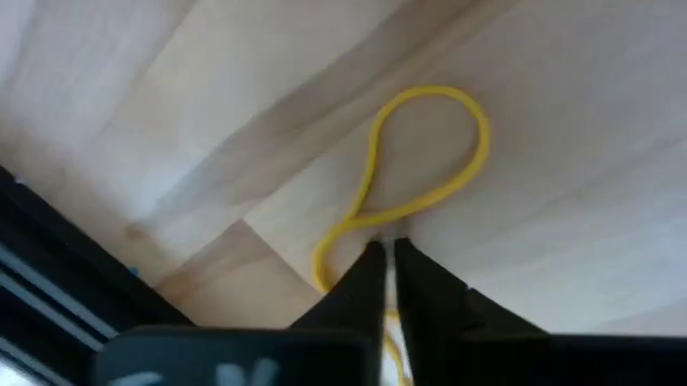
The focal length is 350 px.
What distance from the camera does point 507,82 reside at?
74 millimetres

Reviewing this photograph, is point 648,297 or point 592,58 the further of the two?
point 648,297

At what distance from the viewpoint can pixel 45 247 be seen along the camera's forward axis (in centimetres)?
11.7

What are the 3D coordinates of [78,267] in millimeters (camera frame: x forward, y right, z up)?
(120, -94, -25)

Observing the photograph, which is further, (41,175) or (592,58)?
(41,175)

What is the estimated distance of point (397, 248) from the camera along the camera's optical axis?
98 millimetres

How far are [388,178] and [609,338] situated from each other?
0.202ft

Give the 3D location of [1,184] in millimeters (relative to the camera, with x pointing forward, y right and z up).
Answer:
(112, -112, 4)

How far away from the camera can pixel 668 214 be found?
0.269ft

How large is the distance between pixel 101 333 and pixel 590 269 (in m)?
0.163

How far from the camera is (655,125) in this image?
2.89 inches

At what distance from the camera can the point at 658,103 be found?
71mm

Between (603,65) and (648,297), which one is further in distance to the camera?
(648,297)

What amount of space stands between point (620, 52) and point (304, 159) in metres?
0.072

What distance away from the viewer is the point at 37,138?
0.105 metres

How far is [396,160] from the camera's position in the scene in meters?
0.088

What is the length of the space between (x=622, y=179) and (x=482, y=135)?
3.4 cm
